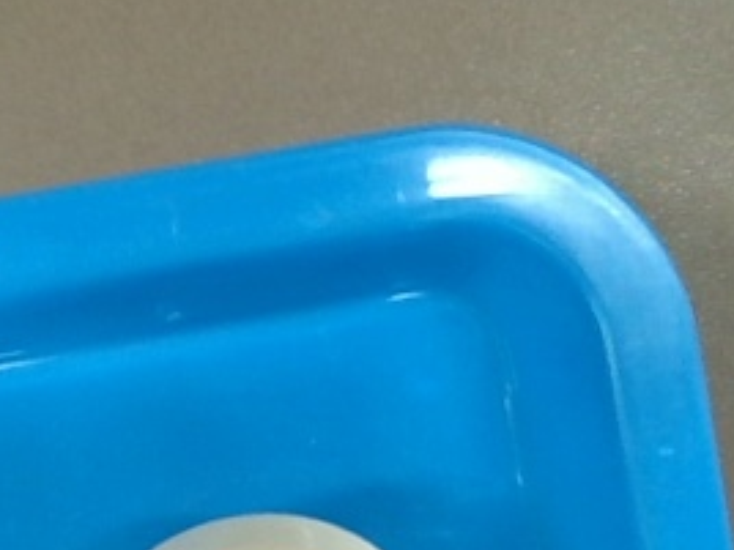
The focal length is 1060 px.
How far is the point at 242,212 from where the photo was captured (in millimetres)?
151

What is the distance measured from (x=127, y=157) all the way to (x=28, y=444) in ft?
0.171

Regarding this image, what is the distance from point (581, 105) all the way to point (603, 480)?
6.6cm

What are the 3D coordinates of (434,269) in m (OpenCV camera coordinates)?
(0.011, -0.001, 0.172)

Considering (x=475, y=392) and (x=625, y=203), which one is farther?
(x=475, y=392)

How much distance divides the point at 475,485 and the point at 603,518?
2.6cm

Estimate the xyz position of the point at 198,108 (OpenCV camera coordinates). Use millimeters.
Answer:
(-29, -29, 184)

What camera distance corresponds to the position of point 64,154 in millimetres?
182

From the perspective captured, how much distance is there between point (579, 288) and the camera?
0.518 ft

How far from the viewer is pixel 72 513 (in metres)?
0.179

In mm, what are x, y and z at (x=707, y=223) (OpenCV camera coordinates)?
(60, -9, 190)

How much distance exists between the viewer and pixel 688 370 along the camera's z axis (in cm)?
15.8

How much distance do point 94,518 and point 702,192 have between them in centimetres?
12.0

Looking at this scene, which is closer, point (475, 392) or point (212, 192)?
point (212, 192)

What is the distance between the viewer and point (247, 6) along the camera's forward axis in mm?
185

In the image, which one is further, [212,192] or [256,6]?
[256,6]

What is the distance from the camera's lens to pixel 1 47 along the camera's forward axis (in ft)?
0.596

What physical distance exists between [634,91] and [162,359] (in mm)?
95

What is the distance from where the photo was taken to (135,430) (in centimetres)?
18.0

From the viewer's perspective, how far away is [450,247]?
164 millimetres

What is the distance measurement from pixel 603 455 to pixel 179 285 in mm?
69
